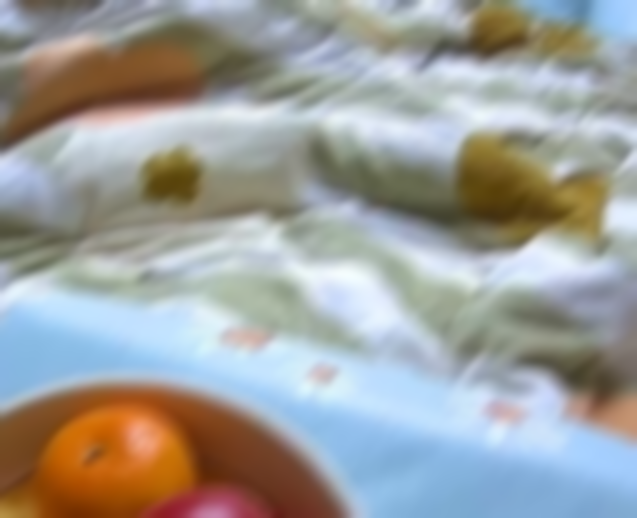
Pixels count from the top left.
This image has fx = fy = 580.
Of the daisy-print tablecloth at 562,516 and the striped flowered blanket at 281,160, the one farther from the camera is the striped flowered blanket.
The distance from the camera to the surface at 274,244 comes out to 22 inches.
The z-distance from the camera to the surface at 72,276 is 22 inches.
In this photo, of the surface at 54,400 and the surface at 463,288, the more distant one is the surface at 463,288.
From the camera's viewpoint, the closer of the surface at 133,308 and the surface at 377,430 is the surface at 377,430.
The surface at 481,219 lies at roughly 23 inches from the camera.
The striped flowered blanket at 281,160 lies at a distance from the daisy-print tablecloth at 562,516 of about 18 inches.
